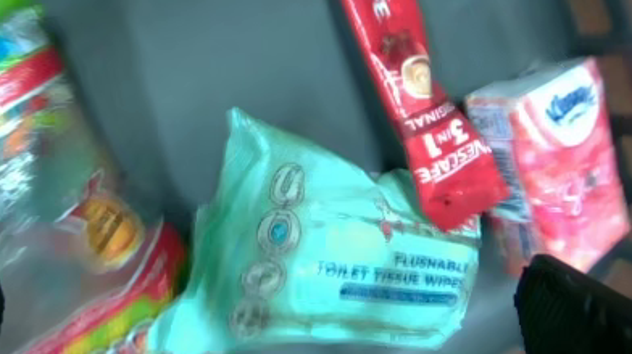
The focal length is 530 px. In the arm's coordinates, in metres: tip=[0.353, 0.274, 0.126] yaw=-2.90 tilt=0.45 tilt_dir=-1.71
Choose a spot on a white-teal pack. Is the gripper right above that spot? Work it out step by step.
White-teal pack: at (328, 266)
Going straight down, the gripper lands at: (211, 175)
Gap right in the picture ≈ 0.035 m
Gap up in the picture ≈ -0.023 m
Picture right, in the arm's axes = (cos(yaw), sin(yaw)) = (cos(-2.90), sin(-2.90)) = (-0.971, -0.239)
Picture up, in the arm's axes = (-sin(yaw), cos(yaw)) = (0.239, -0.971)
Move = gap right · picture right + gap up · picture up = 0.035 · (-0.971, -0.239) + (-0.023) · (0.239, -0.971) = (-0.039, 0.014) m
Target = tip + move = (0.353, 0.274) + (-0.039, 0.014) = (0.314, 0.288) m
Length of the move = √((-0.039)² + 0.014²) = 0.041 m
Lined up (within 0.02 m)? 0.041 ≥ 0.02, so no
